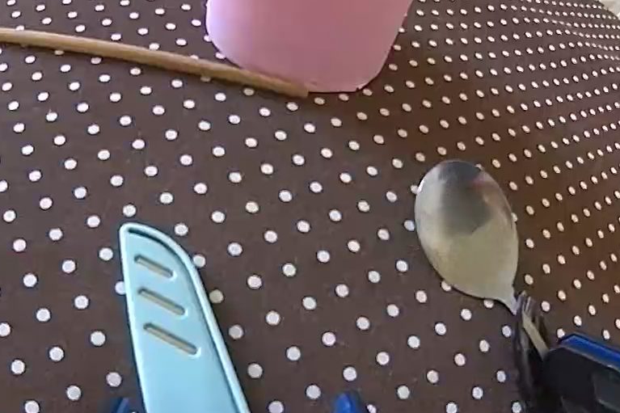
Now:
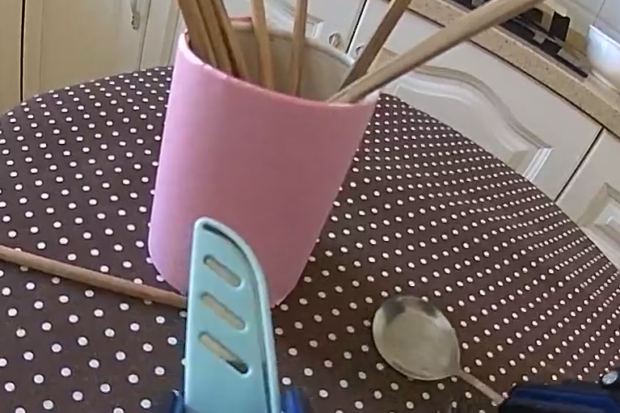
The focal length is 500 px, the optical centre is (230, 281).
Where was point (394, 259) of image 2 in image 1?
[488, 60]
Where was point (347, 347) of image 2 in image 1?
[441, 142]
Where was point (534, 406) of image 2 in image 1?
moved
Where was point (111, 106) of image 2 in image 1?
out of view
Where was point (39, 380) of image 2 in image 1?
[71, 165]
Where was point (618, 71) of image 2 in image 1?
out of view
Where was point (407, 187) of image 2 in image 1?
out of view
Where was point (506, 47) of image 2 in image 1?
out of view
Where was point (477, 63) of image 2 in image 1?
out of view
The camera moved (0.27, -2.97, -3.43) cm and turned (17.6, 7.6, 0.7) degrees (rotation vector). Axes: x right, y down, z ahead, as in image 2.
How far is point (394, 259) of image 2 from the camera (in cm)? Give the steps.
Same point in image 1: (488, 60)
Lens distortion: too large to triangulate
Depth by eye ≈ 29.1 cm
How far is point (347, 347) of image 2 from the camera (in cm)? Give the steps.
Same point in image 1: (441, 142)
Lens distortion: too large to triangulate
Depth by eye ≈ 23.7 cm
